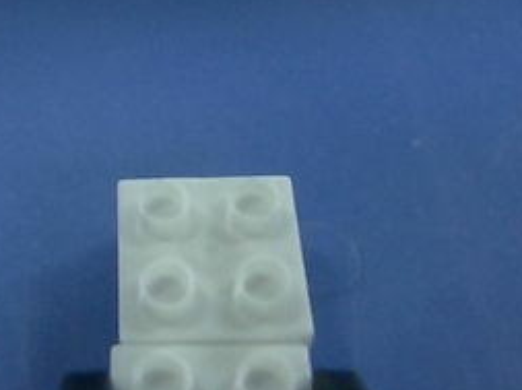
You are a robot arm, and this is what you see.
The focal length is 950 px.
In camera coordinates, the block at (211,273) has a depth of 16.0 centimetres.
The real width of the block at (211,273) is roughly 3.1 centimetres.
